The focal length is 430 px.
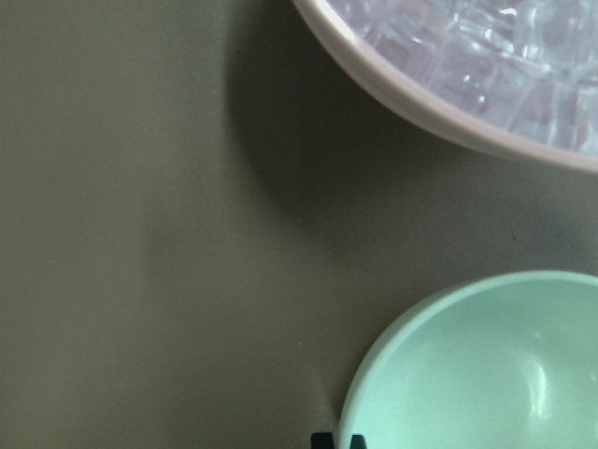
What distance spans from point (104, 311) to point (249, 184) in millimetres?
85

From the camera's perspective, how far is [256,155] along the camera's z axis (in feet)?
0.621

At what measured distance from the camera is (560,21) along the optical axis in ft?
0.427

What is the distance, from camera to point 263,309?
192 millimetres

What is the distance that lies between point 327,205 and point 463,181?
61 mm

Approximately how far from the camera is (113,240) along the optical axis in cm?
19.0

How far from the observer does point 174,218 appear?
7.47 inches

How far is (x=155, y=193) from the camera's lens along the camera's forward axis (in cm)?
18.9

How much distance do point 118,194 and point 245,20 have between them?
9.4 cm

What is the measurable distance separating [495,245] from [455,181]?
34mm

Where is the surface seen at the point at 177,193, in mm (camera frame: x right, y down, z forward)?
(-54, -13, 189)

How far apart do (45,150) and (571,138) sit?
0.650 feet

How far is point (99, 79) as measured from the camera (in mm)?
187

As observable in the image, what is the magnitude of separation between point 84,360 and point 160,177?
0.289 feet

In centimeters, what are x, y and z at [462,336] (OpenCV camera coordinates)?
(7.0, 4.9, 18.5)

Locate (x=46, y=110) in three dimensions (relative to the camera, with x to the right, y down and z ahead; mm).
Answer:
(-110, -49, 187)

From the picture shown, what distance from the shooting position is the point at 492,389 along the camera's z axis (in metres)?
0.190

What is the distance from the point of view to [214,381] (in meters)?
0.193
